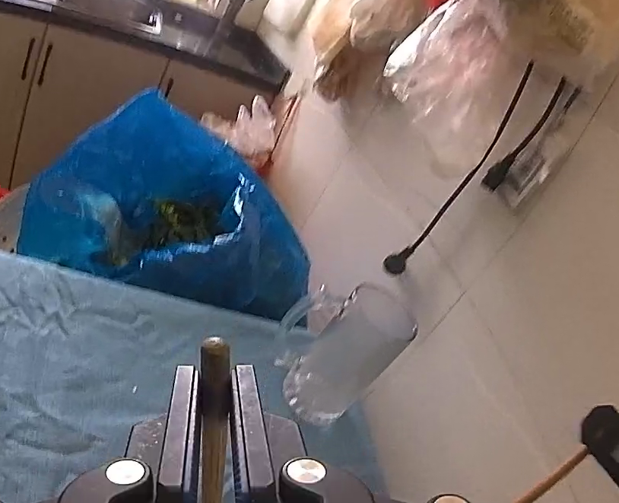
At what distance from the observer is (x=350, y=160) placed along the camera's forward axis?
0.946 m

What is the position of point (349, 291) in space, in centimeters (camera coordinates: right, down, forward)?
(7.3, 7.1, 84.2)

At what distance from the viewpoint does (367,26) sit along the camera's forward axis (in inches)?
31.44

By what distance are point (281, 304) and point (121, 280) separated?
265mm

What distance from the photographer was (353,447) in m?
0.503

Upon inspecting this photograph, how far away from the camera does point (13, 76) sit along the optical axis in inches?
42.06

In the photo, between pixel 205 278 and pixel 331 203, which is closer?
pixel 205 278

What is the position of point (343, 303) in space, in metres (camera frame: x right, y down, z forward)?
(0.035, 0.051, 0.468)

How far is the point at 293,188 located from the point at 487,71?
2.057ft

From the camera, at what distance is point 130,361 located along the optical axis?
1.408 ft

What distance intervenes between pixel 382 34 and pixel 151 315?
0.646 meters

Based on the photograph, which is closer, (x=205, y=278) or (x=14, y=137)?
(x=205, y=278)

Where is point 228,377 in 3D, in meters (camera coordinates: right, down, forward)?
(-0.020, 0.032, 0.115)

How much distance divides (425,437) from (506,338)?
177 millimetres

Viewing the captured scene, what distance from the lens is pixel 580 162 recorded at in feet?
1.627

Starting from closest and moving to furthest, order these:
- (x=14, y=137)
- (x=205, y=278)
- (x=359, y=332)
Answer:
1. (x=359, y=332)
2. (x=205, y=278)
3. (x=14, y=137)

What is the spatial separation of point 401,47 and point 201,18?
129.5 cm

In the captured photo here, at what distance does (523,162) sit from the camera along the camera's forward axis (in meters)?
0.562

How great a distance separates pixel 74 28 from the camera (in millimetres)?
1057

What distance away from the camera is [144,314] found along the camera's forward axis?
0.487 meters

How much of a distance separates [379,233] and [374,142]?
195mm

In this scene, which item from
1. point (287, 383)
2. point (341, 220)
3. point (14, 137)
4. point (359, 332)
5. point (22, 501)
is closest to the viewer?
point (22, 501)

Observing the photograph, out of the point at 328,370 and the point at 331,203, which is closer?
the point at 328,370
